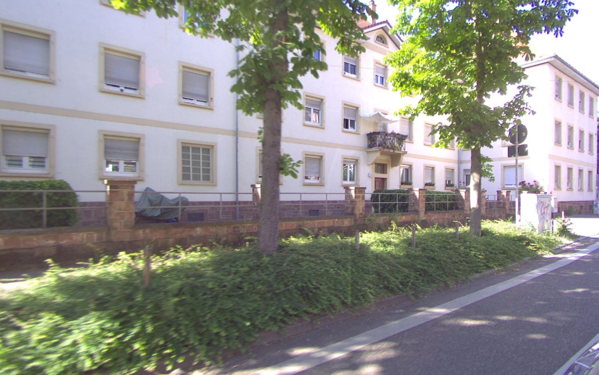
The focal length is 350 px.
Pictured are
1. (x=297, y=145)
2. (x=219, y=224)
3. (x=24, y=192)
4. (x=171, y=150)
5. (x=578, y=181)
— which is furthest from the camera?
(x=578, y=181)

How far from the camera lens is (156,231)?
7.84m

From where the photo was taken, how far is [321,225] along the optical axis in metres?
10.7

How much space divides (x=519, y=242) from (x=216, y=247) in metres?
7.69

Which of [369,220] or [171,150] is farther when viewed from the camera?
[171,150]

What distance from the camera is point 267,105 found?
4655 mm

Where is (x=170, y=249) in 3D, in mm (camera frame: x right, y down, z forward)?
(-2935, 1362, 7962)

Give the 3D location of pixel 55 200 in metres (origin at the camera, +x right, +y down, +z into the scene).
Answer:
(-5.00, 0.26, 7.22)

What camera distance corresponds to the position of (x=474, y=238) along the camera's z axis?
25.1 feet

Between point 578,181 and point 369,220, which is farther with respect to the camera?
point 578,181

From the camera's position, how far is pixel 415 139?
23482 millimetres

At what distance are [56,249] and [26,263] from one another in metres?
0.49

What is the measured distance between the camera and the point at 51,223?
285 inches

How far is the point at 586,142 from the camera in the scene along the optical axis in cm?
2713

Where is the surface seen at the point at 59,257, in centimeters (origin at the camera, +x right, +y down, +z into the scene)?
(-459, 128, 673)

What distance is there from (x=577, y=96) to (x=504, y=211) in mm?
14771

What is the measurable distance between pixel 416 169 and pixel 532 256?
1584 centimetres

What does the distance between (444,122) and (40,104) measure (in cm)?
1241

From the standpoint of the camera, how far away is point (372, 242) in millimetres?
6581

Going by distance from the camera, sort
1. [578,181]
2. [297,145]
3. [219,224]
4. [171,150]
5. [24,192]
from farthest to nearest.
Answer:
[578,181] > [297,145] > [171,150] > [219,224] > [24,192]

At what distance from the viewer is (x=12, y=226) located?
6898 mm

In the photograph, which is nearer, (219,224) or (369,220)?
(219,224)

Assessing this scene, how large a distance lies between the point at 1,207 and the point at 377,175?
701 inches
